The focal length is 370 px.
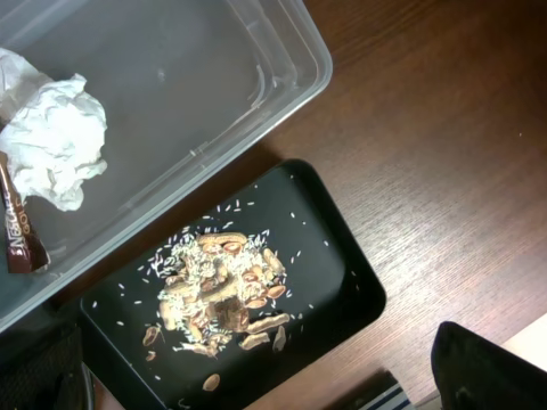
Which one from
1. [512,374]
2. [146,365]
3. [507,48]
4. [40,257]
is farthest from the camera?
[507,48]

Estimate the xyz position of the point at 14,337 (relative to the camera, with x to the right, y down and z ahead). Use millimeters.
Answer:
(-250, 128, 341)

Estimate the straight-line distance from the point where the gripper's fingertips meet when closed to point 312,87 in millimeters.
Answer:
206

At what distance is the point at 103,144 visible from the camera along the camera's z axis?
306mm

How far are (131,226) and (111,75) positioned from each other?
0.514 feet

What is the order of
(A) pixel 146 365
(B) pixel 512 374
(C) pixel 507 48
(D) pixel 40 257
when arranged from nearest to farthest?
1. (B) pixel 512 374
2. (D) pixel 40 257
3. (A) pixel 146 365
4. (C) pixel 507 48

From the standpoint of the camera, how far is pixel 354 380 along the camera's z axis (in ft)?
1.416

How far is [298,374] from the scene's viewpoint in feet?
1.361

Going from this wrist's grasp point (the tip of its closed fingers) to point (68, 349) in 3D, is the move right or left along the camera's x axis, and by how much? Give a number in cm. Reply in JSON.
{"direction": "left", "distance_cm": 4.4}

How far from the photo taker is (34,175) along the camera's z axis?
10.92 inches

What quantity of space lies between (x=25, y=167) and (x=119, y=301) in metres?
0.154

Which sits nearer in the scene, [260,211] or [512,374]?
[512,374]

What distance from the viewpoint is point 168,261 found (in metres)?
0.359

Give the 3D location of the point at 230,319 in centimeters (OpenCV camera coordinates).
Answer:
(-4.5, 11.8, 38.1)

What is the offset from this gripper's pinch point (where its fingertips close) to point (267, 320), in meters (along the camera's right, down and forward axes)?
(-0.002, 0.087, 0.295)

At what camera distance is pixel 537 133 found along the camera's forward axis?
431mm

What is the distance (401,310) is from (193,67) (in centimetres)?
34.3

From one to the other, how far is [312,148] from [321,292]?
0.501 ft

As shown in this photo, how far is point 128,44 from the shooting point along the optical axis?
0.322 m

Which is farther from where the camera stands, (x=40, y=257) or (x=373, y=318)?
(x=373, y=318)

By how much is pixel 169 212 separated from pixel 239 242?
0.075 meters

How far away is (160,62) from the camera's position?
0.330 m

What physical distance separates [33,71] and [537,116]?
0.507 metres

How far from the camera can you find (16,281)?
0.291 meters

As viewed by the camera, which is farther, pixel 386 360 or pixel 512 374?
pixel 386 360

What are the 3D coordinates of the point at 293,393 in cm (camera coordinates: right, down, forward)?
(2.2, 21.2, 41.7)

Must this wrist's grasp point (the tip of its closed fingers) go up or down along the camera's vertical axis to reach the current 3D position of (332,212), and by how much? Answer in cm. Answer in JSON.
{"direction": "up", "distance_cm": 2.7}
